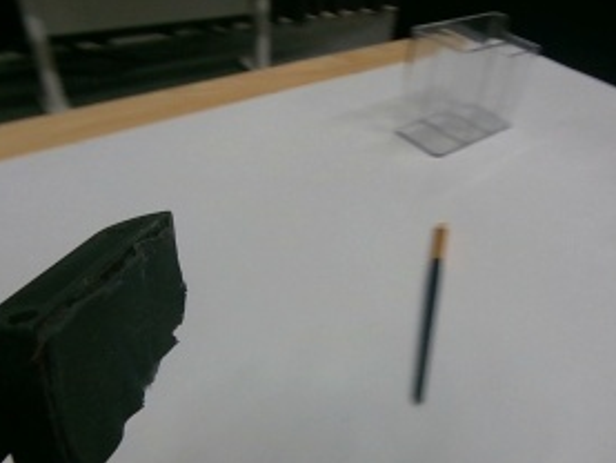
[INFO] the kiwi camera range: not found
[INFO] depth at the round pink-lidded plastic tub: not found
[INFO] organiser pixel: (x=463, y=79)
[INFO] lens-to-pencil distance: 11 inches
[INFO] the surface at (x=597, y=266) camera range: 13 inches
